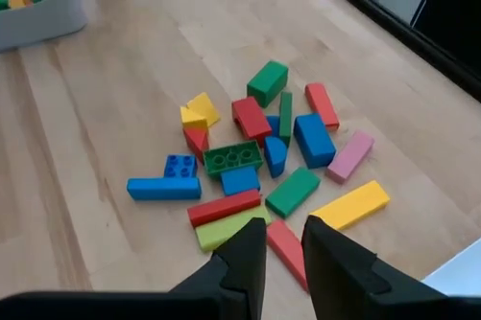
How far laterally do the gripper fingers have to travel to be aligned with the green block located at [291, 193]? It's 25 millimeters to the right.
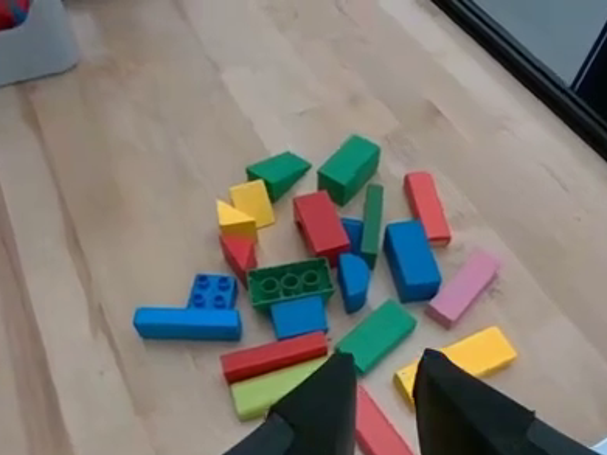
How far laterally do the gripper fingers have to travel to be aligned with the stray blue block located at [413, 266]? It's 45 millimeters to the right.
